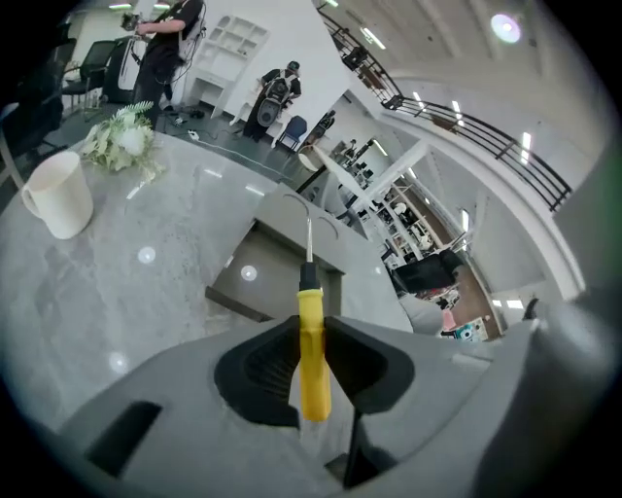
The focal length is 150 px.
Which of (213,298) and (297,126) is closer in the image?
(213,298)

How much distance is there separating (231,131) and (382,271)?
317.3 cm

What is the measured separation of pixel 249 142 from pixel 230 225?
9.443 feet

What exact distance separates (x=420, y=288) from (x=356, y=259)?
109.1 centimetres

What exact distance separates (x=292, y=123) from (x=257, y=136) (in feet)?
2.677

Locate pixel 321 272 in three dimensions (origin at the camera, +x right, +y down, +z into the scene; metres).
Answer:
(0.025, 0.066, 0.357)

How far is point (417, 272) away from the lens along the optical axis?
4.266 ft

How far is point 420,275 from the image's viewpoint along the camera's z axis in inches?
49.03

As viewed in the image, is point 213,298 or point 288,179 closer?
point 213,298

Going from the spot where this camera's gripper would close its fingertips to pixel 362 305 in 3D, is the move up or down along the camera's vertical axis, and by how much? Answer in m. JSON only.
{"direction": "down", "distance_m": 0.122}

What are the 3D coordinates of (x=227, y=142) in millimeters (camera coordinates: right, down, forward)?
(-1289, -1615, 1826)

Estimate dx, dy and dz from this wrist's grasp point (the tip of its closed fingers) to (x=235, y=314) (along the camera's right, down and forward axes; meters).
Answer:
(-0.119, 0.048, 0.081)

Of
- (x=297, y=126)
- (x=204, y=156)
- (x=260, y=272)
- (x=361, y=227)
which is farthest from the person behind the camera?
(x=361, y=227)

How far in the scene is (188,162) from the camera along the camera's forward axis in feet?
0.876

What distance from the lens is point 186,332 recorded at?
0.137m

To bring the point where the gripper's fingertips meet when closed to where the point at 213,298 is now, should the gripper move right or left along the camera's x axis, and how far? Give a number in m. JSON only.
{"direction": "left", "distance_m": 0.144}

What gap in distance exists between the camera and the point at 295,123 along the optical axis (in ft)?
8.476

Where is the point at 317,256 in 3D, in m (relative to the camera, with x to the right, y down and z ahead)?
(0.014, 0.022, 0.317)

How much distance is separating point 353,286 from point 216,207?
0.410 m

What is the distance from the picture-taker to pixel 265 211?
0.285 metres

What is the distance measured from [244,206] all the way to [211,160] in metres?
0.187

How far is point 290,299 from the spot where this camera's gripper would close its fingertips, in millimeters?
170

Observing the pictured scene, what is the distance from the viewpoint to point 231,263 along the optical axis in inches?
9.08

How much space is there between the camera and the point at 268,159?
2323mm

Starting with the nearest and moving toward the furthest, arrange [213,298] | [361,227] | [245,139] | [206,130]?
1. [213,298]
2. [206,130]
3. [245,139]
4. [361,227]

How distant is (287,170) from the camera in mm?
2534

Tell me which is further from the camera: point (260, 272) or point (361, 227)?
point (361, 227)
